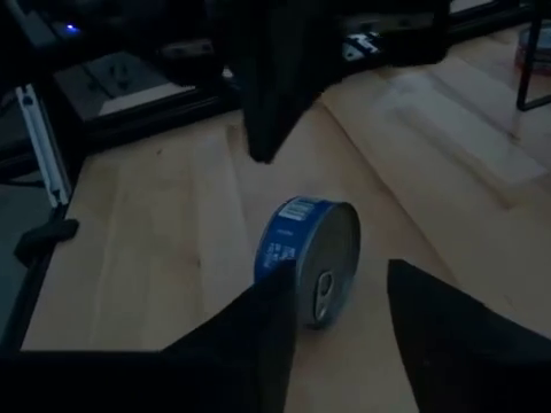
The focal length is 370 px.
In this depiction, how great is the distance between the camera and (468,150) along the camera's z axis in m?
0.355

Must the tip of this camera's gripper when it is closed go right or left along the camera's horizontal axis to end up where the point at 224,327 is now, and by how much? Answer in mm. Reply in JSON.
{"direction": "left", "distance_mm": 29}

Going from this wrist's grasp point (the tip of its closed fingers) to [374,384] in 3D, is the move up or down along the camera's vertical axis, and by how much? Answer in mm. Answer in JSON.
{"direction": "down", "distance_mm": 88}

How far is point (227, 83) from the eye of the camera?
1.758ft

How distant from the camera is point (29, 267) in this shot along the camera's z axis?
1.267 ft

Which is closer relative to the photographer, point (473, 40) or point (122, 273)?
point (122, 273)

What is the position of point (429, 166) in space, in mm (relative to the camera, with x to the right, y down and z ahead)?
(150, -39, 351)

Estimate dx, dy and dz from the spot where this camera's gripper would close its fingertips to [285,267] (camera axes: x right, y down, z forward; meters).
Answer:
(-0.018, -0.004, -0.013)

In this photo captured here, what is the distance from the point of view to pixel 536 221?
273 mm

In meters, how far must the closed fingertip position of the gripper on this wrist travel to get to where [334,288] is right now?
0.136

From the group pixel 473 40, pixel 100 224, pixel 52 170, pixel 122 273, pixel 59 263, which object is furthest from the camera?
pixel 473 40

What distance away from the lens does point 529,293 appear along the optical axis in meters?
0.233

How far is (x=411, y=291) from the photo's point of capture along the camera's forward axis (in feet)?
0.269

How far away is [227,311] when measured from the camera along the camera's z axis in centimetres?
7.1

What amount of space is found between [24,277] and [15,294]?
0.020 metres

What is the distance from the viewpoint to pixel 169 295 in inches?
12.28

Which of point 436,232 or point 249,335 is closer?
point 249,335

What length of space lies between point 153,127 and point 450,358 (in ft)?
1.748

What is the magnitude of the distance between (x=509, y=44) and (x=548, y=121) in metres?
0.212

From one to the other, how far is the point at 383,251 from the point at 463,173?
0.119 m

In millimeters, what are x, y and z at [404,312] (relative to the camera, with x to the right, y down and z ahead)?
(31, 26, 87)

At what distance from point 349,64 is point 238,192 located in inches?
10.89

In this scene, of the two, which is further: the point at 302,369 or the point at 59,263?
the point at 59,263

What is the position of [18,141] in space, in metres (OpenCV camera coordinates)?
(-0.358, -0.091, 0.553)

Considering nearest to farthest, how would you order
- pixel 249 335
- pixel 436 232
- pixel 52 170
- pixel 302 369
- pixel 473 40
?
1. pixel 249 335
2. pixel 302 369
3. pixel 436 232
4. pixel 52 170
5. pixel 473 40

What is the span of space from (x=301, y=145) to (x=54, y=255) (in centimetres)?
28.1

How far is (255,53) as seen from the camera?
19.9 centimetres
